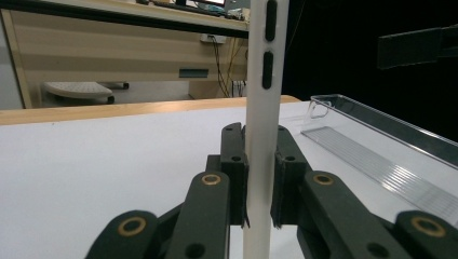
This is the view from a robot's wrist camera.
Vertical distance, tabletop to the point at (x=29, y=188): 0.00 meters
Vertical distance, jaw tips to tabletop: 0.13 meters
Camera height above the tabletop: 0.18 meters
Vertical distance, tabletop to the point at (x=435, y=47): 0.19 meters
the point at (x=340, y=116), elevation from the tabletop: 0.06 meters
